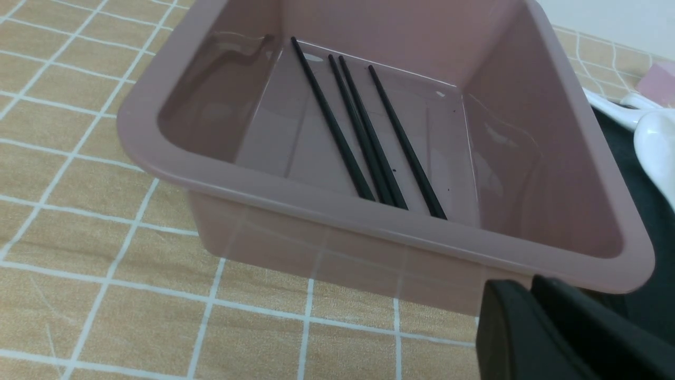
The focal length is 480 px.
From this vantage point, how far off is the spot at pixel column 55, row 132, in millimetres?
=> Approximately 288 millimetres.
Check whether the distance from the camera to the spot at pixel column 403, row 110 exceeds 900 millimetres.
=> no
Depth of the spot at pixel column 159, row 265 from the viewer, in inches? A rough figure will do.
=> I'd estimate 10 inches.
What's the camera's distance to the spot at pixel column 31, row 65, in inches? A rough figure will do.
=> It's 13 inches away.
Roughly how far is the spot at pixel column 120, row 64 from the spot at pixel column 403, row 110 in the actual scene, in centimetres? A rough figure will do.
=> Looks like 22 centimetres.
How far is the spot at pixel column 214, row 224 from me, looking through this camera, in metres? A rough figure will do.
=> Somewhere near 0.22 metres.
